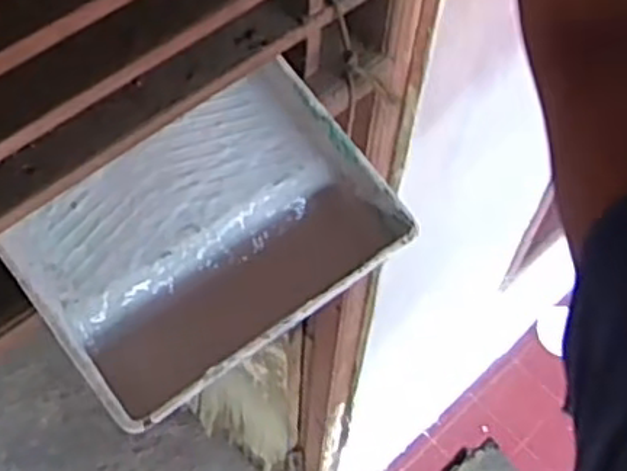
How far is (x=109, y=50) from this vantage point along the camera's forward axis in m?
0.614

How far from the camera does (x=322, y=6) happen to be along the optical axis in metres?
0.733

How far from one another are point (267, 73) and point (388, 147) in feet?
0.813

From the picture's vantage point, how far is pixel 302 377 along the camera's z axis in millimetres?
1746

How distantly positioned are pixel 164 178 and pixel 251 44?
133mm

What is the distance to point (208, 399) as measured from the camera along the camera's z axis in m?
2.369

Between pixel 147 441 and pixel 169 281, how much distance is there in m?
1.943

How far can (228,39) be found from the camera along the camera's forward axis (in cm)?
71.4

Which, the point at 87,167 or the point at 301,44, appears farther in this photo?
the point at 301,44

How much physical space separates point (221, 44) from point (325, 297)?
0.741 ft

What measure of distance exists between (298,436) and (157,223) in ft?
4.726

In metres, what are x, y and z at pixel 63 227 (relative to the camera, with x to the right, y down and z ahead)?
(-0.201, -0.006, 0.704)

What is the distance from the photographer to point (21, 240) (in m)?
0.696

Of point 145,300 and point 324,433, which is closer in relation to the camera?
point 145,300

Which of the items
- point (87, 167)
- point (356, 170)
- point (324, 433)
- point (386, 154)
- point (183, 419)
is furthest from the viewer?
point (183, 419)

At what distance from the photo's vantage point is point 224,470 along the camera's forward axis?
8.490 feet

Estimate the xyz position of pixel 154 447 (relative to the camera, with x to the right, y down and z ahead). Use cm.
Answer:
(-46.4, 61.6, 255.4)

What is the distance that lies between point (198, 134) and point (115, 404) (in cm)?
25.1

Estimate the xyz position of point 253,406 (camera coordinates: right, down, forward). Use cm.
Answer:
(-14.5, 41.2, 210.5)

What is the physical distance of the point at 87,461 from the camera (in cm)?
251.8

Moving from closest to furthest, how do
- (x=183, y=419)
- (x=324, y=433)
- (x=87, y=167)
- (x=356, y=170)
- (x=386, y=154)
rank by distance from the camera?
(x=87, y=167) < (x=356, y=170) < (x=386, y=154) < (x=324, y=433) < (x=183, y=419)

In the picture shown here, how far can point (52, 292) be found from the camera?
67.9 centimetres
